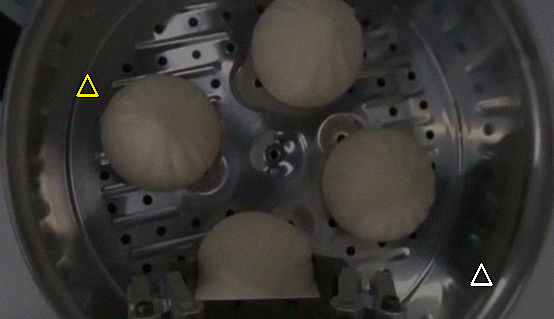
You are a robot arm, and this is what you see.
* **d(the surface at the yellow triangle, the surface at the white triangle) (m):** 0.27
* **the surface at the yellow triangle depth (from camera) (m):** 0.24
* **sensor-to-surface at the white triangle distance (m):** 0.22
